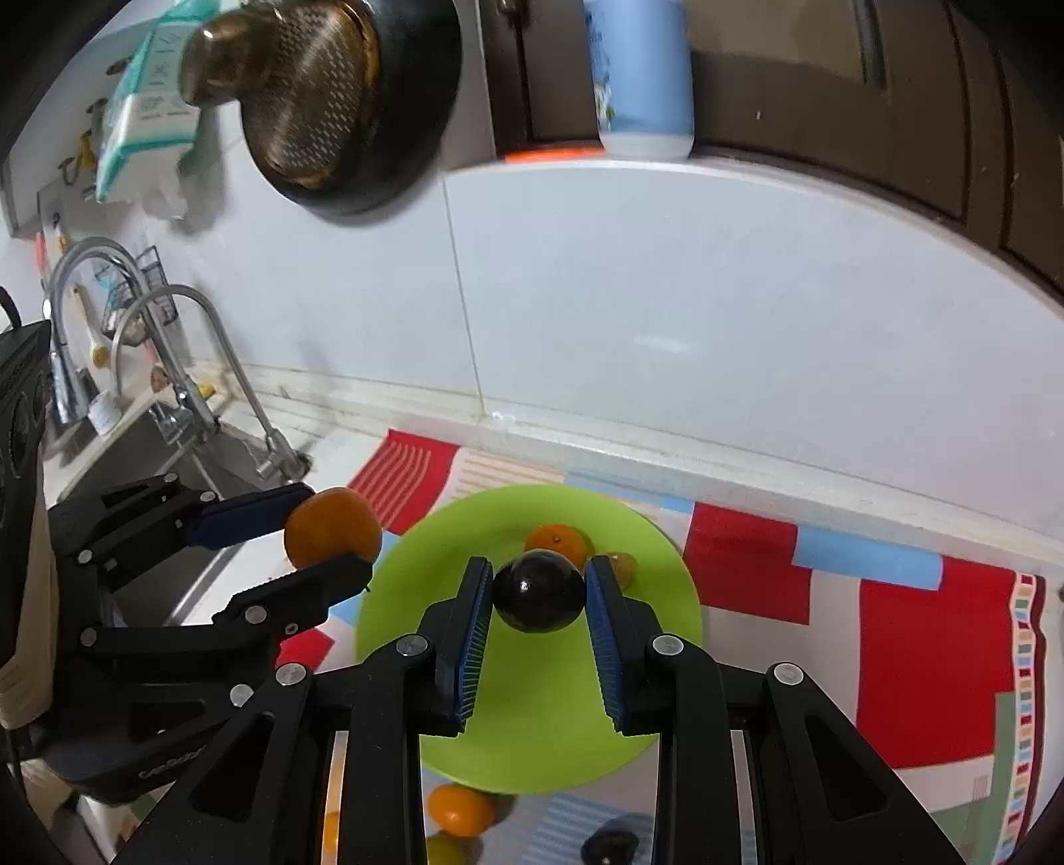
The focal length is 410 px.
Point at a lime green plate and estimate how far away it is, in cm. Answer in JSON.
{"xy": [537, 731], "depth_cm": 18.9}
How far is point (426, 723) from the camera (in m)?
0.064
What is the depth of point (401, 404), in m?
0.374
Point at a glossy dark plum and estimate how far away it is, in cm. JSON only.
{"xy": [537, 593], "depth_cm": 10.9}
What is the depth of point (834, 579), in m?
0.237
